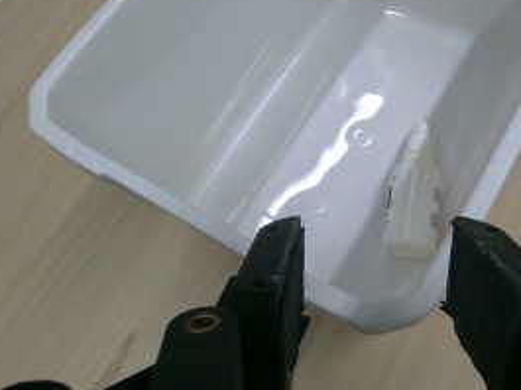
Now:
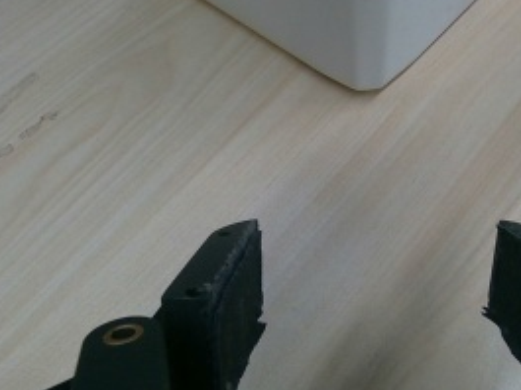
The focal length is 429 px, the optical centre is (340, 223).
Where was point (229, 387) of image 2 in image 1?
on the gripper
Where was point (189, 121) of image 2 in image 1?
hidden
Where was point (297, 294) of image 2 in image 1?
out of view
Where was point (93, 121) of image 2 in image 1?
hidden
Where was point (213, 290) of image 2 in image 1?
on the gripper
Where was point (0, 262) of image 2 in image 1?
out of view
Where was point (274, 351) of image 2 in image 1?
out of view
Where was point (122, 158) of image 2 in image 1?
out of view
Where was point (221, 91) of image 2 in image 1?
hidden
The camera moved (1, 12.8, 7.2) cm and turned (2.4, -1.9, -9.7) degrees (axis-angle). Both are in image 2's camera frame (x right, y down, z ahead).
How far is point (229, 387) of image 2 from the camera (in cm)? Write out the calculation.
In image 1: it moves with the camera, so can't triangulate
Depth by eye ~ 7.6 cm
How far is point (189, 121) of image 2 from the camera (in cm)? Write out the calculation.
In image 1: hidden, so can't triangulate
Depth by eye ~ 18.2 cm
